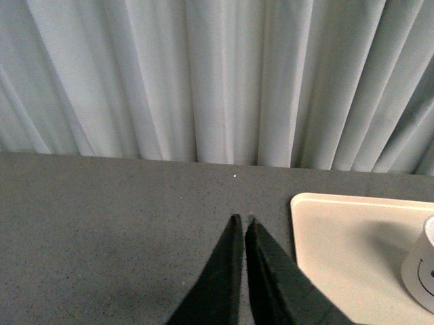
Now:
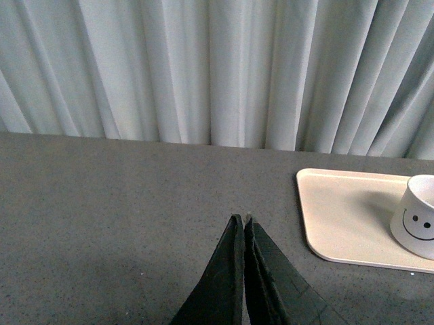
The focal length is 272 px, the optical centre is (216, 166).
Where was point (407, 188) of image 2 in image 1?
[424, 232]
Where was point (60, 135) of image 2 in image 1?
[32, 152]
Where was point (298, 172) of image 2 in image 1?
[293, 197]
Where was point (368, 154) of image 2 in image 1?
[373, 170]
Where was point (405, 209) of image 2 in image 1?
[420, 260]
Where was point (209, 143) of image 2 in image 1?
[195, 161]
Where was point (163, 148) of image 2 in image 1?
[142, 166]
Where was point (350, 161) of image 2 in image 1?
[353, 179]
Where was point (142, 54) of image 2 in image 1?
[111, 63]
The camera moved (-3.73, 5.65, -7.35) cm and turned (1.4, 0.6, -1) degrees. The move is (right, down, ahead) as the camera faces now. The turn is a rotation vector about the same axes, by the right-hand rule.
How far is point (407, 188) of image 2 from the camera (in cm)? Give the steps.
Same point in image 1: (424, 232)
Lens distortion: small
Without the rotation = (424, 232) rotated by (-1.4, -0.6, 1) degrees = (420, 242)
Disparity in y = 242 - 188 = 54 px
Pixels from centre = 242 - 166 = 76 px
Depth = (focal length · move down - pixels from centre · move ahead) / disparity = (272 · 5.65 - 76 · (-7.35)) / 54 = (1536.8 - (-558.6)) / 54 = 2095.4 / 54 = 38.8 cm
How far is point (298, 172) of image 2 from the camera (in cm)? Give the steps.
Same point in image 1: (293, 197)
Lens distortion: small
Without the rotation = (293, 197) rotated by (-1.4, -0.6, 1) degrees = (290, 205)
Disparity in y = 205 - 172 = 33 px
Pixels from centre = 205 - 166 = 39 px
Depth = (focal length · move down - pixels from centre · move ahead) / disparity = (272 · 5.65 - 39 · (-7.35)) / 33 = (1536.8 - (-286.65)) / 33 = 1823.45 / 33 = 55.3 cm
